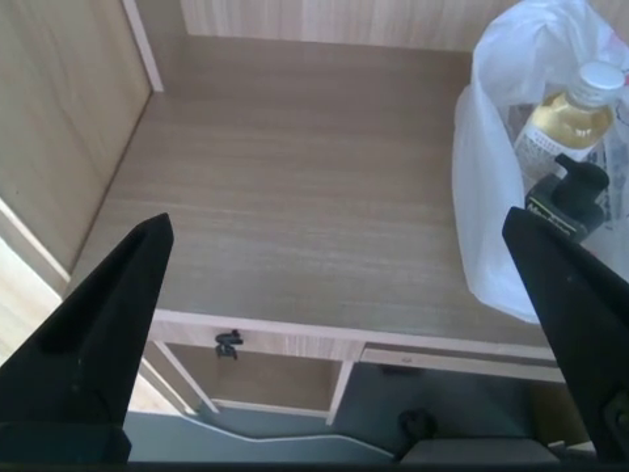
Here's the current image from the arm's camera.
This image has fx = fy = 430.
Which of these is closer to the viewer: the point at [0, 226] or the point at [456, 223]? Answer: point at [0, 226]
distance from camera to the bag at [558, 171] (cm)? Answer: 40.4
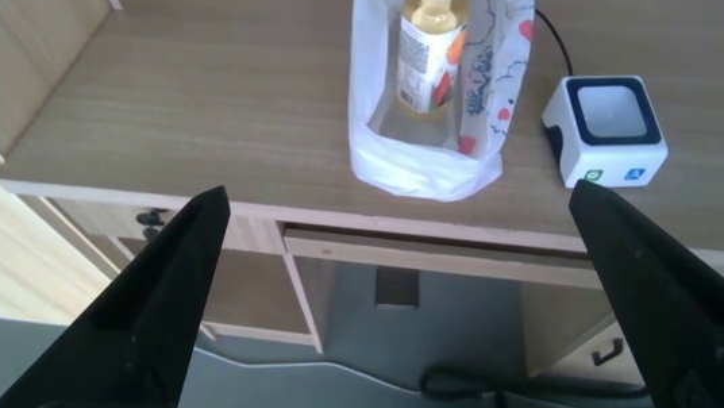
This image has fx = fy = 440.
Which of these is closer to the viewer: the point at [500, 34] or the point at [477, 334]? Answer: point at [500, 34]
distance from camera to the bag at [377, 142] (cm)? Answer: 39.1
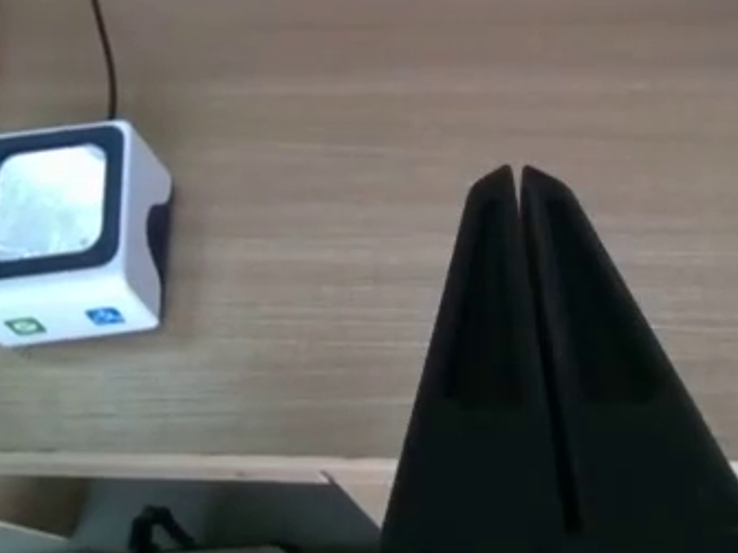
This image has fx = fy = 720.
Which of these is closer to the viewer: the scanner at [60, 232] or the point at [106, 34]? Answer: scanner at [60, 232]
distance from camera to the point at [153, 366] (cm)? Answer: 42.0
